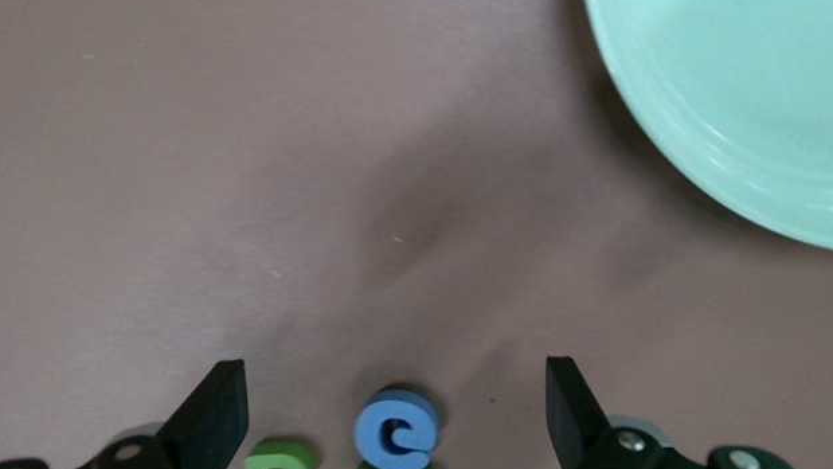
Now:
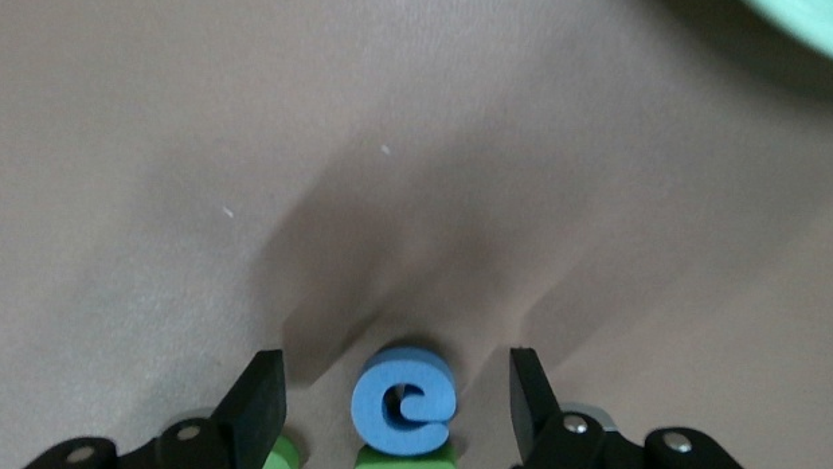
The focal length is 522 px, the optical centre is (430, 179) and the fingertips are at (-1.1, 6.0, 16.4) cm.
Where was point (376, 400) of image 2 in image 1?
[374, 428]
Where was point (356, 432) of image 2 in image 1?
[357, 450]
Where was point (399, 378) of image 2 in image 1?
[394, 414]
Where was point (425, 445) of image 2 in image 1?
[410, 467]
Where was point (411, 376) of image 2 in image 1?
[403, 414]
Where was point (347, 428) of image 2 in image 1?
[351, 445]
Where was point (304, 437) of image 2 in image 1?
[318, 447]
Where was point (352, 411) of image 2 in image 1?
[355, 434]
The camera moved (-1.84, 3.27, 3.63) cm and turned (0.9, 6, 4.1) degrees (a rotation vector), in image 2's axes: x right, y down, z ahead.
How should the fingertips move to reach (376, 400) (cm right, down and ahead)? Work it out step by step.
Match in image 1: (374, 428)
Lens distortion: small
Without the rotation = (374, 428) rotated by (-0.9, -6, -4.1) degrees = (336, 447)
Shift in y = 447 - 400 = 47 px
Pixels from centre = 447 - 179 = 268 px
Depth = (focal length * move down - pixels from centre * move ahead) / shift = (522 * 3.27 - 268 * 3.63) / 47 = (1706.94 - 972.84) / 47 = 734.1 / 47 = 15.6 cm
Right of the camera = (x - centre x) * depth / focal length = (376 - 430) * 15.6 / 522 = -1.6 cm
Down from the camera = (y - centre y) * depth / focal length = (400 - 179) * 15.6 / 522 = 6.6 cm
From the fingertips = (right, down, depth) - fingertips = (-1.6, 6.6, 15.6) - (-1.1, 6.0, 16.4) = (-0.5, 0.6, -0.8) cm
If I closed now, would that point be between the fingertips? yes
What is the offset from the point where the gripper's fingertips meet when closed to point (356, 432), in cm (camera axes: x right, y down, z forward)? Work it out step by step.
Match in image 1: (357, 450)
Lens distortion: small
Without the rotation = (357, 450) rotated by (-0.9, -6, -4.1) degrees = (320, 472)
Shift in y = 472 - 432 = 40 px
Pixels from centre = 472 - 179 = 293 px
Depth = (focal length * move down - pixels from centre * move ahead) / shift = (522 * 3.27 - 293 * 3.63) / 40 = (1706.94 - 1063.59) / 40 = 643.35 / 40 = 16.1 cm
Right of the camera = (x - centre x) * depth / focal length = (356 - 430) * 16.1 / 522 = -2.3 cm
Down from the camera = (y - centre y) * depth / focal length = (432 - 179) * 16.1 / 522 = 7.8 cm
From the fingertips = (right, down, depth) - fingertips = (-2.3, 7.8, 16.1) - (-1.1, 6.0, 16.4) = (-1.2, 1.8, -0.3) cm
If I closed now, would that point be between the fingertips? no
